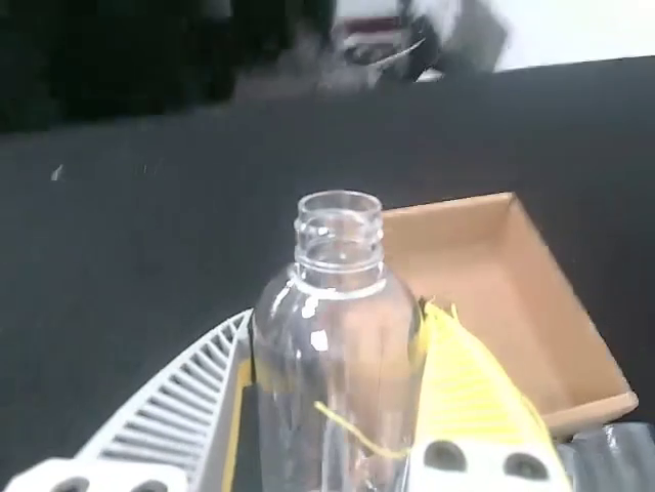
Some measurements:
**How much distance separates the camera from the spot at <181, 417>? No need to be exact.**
I'd say 0.09 meters.

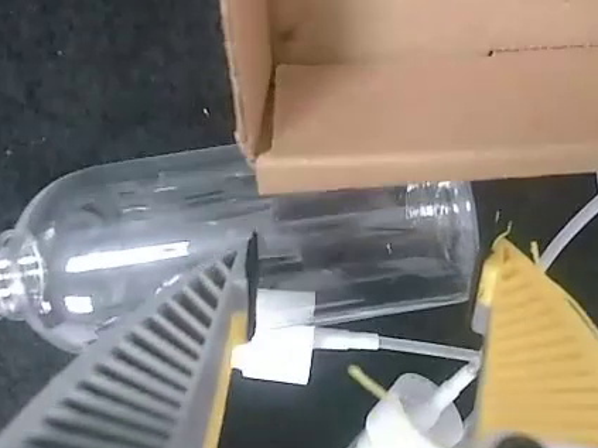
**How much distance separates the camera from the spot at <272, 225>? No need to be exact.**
I'd say 0.16 meters.

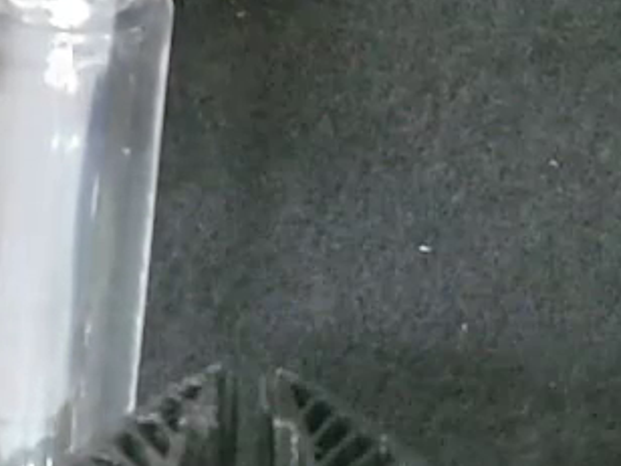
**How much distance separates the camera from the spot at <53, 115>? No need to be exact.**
I'd say 0.12 meters.

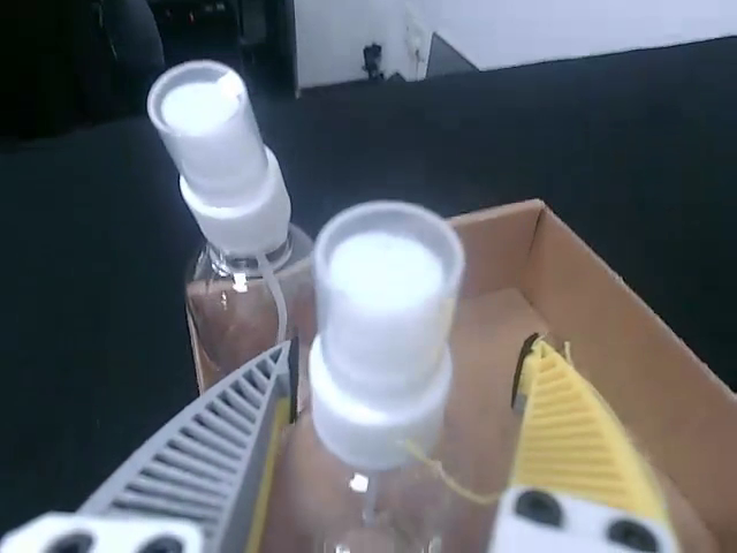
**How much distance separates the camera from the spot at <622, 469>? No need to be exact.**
I'd say 0.09 meters.

